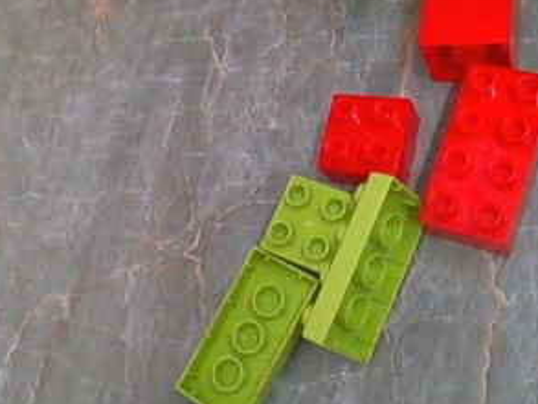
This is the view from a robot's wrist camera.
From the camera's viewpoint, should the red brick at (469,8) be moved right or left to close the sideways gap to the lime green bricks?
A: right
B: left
B: left
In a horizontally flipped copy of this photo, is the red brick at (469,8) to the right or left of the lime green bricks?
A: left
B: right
A: left
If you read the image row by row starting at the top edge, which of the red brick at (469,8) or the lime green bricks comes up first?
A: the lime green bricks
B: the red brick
B: the red brick
